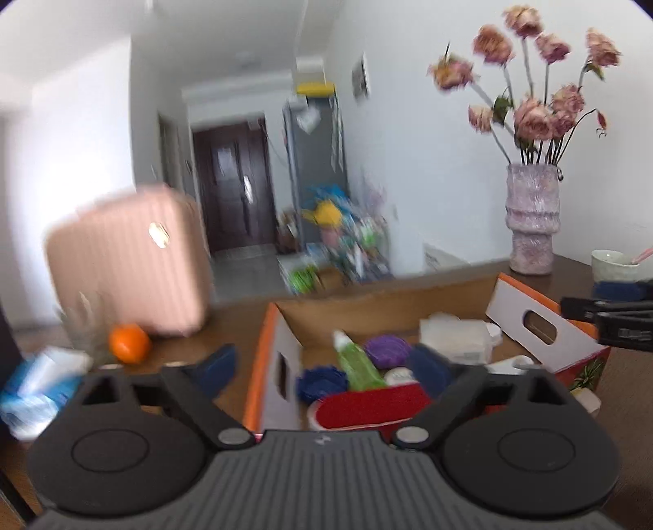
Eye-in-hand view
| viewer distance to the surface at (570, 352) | 240 mm |
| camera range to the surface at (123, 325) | 440 mm |
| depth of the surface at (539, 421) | 54 mm |
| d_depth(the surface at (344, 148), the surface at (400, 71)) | 1494 mm |
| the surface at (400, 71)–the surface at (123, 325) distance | 1735 mm |
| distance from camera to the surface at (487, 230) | 1055 mm |
